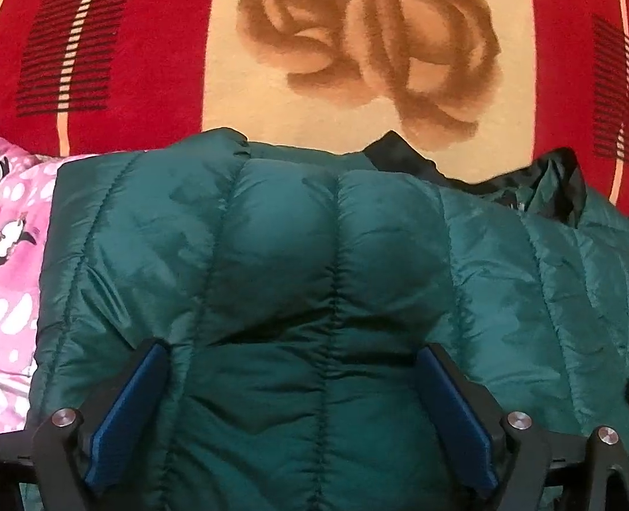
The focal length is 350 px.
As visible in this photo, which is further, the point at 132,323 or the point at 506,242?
the point at 506,242

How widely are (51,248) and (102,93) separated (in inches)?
7.41

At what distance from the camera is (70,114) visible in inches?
9.08

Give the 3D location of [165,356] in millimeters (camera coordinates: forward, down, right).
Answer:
(97, 31, -45)

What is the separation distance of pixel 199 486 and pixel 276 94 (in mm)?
235

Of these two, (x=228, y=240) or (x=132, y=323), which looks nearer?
(x=132, y=323)

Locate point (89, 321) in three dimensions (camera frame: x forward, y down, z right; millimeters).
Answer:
(95, 21, -72)

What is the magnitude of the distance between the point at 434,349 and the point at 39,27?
401mm

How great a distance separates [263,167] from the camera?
0.529 feet

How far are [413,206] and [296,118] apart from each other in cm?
12.3

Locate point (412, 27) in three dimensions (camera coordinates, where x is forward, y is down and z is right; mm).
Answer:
(212, -167, 74)

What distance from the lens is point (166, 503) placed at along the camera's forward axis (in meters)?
0.076

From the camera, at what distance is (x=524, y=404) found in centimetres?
9.6

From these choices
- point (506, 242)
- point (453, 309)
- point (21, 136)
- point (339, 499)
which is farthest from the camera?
point (21, 136)

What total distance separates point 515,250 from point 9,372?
0.812 ft

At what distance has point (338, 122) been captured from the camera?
0.778ft

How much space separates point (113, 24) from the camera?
0.697ft

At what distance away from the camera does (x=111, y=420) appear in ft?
0.216

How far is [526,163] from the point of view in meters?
0.244

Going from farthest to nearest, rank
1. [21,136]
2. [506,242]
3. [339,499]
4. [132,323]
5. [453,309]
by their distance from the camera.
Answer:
[21,136] > [506,242] > [453,309] > [132,323] > [339,499]

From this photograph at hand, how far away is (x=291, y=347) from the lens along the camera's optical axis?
0.340 ft

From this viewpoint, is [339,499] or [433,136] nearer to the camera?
[339,499]

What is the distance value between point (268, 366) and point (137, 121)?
0.756 ft
